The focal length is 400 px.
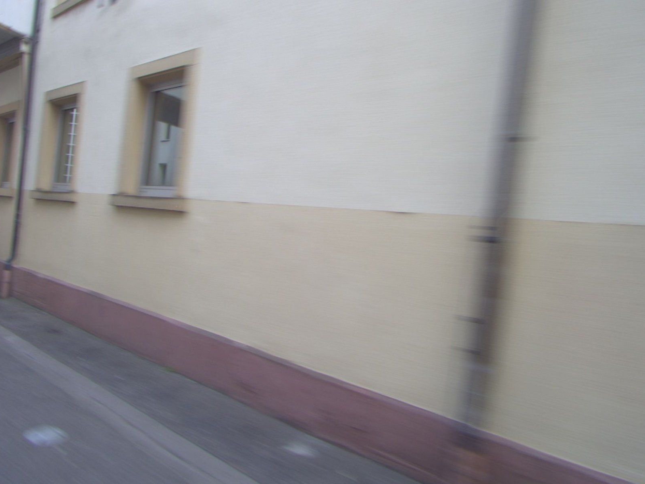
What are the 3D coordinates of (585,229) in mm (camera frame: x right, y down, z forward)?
(1506, -66, 2364)

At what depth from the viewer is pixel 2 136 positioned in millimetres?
8039

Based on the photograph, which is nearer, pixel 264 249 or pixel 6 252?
pixel 264 249

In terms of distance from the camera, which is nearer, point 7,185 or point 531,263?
point 531,263

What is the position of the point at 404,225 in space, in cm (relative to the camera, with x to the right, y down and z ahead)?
(59, -12, 293)

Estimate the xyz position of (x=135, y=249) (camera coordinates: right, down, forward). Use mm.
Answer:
(-2331, 83, 4838)

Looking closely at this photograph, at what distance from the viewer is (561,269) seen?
7.90ft

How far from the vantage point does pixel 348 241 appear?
10.5ft

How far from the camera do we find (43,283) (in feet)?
20.1

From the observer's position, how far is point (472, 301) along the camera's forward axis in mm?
2639

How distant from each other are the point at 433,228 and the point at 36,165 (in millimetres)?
6880

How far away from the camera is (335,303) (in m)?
3.19

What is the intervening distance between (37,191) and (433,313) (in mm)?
6638

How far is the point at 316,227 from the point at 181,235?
1829mm

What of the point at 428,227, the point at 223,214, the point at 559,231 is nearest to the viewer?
the point at 559,231

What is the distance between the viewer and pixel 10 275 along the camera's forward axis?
22.2ft

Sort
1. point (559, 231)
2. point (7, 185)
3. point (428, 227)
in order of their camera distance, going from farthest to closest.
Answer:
point (7, 185), point (428, 227), point (559, 231)

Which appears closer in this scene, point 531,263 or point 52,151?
point 531,263

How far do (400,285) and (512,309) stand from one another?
739 mm

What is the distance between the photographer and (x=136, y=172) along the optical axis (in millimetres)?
5141

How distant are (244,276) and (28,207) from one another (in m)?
5.40

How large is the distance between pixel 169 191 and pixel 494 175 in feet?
12.0

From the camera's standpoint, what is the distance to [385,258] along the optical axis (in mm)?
3015
